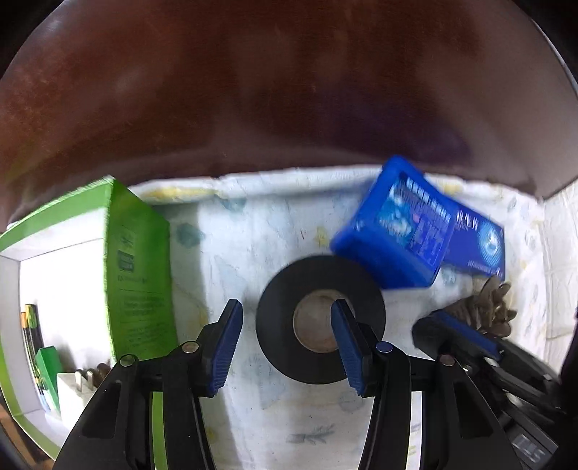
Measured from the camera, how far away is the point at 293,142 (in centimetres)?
10.8

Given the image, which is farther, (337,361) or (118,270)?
(337,361)

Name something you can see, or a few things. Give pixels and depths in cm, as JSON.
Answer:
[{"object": "patterned cloth", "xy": [253, 231], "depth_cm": 14.1}, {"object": "dark wooden table", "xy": [289, 90], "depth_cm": 7.4}, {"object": "open green-and-white box", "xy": [137, 275], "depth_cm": 9.1}, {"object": "black tape roll", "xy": [320, 318], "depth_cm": 11.7}]

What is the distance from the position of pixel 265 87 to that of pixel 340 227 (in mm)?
99

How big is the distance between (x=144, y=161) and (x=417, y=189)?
0.149 metres

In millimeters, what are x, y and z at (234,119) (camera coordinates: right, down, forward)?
(-24, -58, 87)

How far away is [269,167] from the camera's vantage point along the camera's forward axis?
128 mm

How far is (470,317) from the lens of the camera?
11.4 centimetres

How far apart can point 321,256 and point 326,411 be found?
0.343 feet

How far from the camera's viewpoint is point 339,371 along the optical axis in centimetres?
10.9

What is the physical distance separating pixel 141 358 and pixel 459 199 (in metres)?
0.240

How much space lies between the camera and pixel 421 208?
9.4cm

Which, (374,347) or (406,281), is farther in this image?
(406,281)

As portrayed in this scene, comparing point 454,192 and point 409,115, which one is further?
point 454,192

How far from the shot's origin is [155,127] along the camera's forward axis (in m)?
0.080

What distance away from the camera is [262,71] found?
2.49 inches

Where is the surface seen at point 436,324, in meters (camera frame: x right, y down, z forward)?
(0.074, 0.039, 0.088)

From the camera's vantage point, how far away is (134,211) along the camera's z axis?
0.310ft
